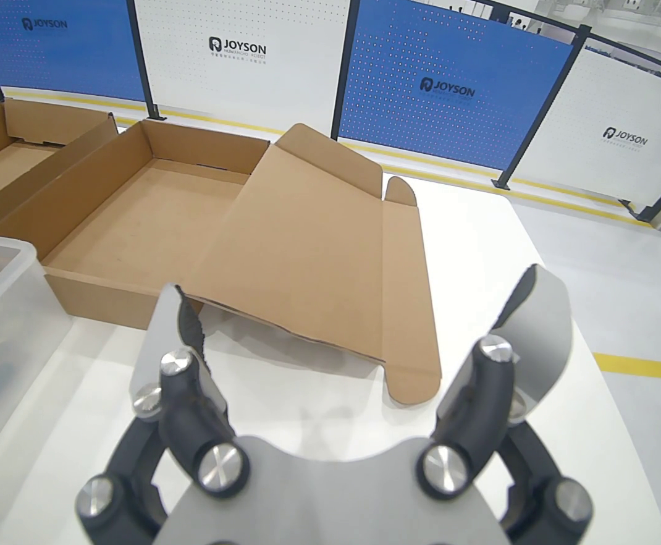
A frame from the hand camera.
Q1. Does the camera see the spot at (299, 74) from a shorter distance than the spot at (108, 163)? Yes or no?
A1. no

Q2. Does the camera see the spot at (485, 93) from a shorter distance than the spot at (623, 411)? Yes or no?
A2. no

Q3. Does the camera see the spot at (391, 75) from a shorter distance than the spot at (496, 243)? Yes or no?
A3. no

